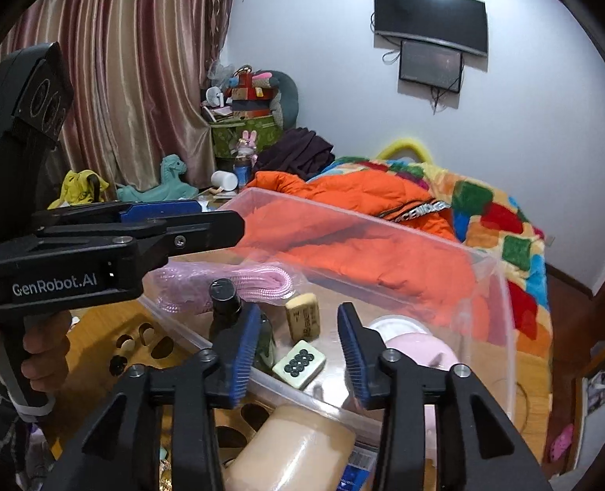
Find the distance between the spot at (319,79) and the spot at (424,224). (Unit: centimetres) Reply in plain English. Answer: Around 165.5 centimeters, point to point.
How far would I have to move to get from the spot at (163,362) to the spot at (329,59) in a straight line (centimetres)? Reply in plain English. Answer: 188.9 centimeters or so.
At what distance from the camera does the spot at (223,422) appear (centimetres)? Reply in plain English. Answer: Approximately 13.5 centimeters.
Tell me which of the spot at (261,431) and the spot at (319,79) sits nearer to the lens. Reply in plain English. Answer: The closer one is the spot at (261,431).
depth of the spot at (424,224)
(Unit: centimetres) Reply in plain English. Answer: I'd estimate 33.8 centimeters.
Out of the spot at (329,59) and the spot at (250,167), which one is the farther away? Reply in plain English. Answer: The spot at (329,59), it's more distant.
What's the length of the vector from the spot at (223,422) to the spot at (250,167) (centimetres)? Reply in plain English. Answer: It comes to 106.4 centimeters.
